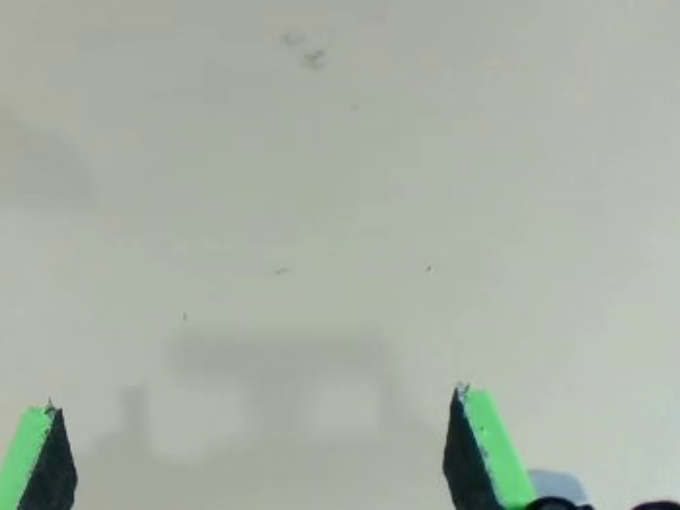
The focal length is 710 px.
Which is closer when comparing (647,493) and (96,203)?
(96,203)

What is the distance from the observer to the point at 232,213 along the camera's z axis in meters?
0.27

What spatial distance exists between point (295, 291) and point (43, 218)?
0.10 meters

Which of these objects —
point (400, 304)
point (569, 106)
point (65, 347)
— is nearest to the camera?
point (65, 347)

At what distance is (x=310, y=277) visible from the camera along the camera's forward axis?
0.28m

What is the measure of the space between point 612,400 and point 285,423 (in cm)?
15.1

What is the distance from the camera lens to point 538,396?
30.0cm

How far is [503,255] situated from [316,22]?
4.87 inches

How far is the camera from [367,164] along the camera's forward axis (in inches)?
11.22

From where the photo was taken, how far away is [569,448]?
0.992 feet

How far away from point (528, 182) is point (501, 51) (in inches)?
2.31

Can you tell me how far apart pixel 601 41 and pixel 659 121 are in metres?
0.05

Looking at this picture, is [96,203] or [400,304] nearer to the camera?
[96,203]

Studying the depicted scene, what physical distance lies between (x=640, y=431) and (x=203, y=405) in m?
0.20

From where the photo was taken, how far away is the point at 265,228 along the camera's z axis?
0.27 meters

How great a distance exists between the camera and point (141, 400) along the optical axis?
0.836 ft

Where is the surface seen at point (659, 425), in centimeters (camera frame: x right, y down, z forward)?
(15.4, 8.2, 31.7)

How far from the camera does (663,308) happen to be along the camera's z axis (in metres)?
0.32

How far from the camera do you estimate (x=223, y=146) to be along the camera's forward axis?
0.884 feet

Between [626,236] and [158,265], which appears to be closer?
[158,265]

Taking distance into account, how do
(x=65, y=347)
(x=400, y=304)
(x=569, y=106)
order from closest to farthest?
(x=65, y=347)
(x=400, y=304)
(x=569, y=106)

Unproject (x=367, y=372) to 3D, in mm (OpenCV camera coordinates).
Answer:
(11, 46, 279)

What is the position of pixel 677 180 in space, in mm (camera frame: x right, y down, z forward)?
(168, -34, 330)
